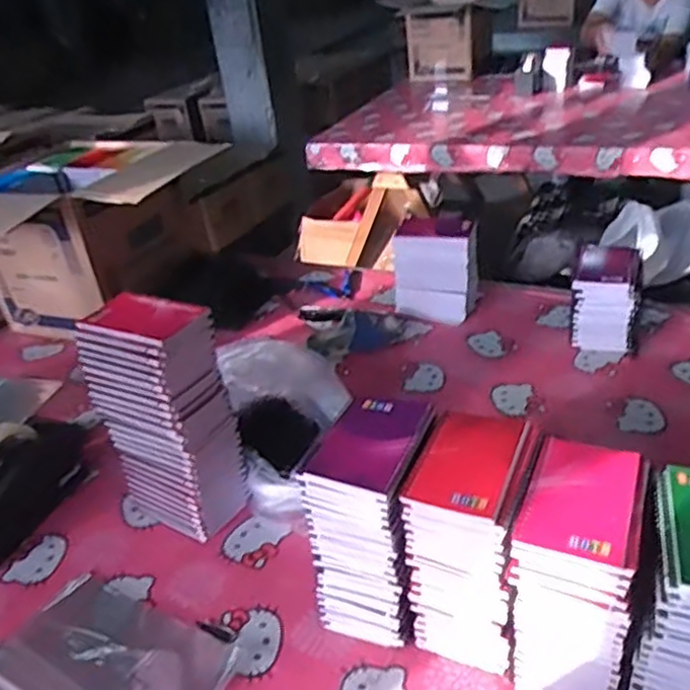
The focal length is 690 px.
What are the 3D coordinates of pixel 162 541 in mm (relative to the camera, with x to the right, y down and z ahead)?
(-233, 251, 878)

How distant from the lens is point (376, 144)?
2.552m

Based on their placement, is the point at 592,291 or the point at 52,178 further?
the point at 52,178

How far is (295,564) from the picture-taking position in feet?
2.660

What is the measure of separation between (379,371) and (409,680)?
0.577 metres

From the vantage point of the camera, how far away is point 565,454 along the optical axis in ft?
1.977

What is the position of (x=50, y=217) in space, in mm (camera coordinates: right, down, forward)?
(-515, -223, 1211)

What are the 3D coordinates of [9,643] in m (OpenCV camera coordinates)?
(-0.373, 0.333, 0.763)

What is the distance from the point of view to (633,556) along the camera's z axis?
0.516 m

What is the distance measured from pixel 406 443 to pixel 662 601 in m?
0.246

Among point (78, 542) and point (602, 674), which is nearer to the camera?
point (602, 674)

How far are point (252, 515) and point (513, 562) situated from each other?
430 mm

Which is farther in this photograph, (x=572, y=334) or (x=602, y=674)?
(x=572, y=334)

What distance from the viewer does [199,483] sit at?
84.2 cm

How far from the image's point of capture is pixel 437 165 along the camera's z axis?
8.137 ft

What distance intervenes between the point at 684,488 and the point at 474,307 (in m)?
0.778

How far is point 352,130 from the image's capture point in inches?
109.10

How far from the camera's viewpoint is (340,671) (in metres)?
0.694

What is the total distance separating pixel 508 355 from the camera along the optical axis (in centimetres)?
117.2

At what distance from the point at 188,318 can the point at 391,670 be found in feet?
1.395

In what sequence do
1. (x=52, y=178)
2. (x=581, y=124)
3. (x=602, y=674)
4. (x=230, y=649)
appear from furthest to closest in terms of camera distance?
1. (x=581, y=124)
2. (x=52, y=178)
3. (x=230, y=649)
4. (x=602, y=674)

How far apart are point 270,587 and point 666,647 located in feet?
1.397

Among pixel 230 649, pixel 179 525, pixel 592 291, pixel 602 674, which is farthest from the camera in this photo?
pixel 592 291
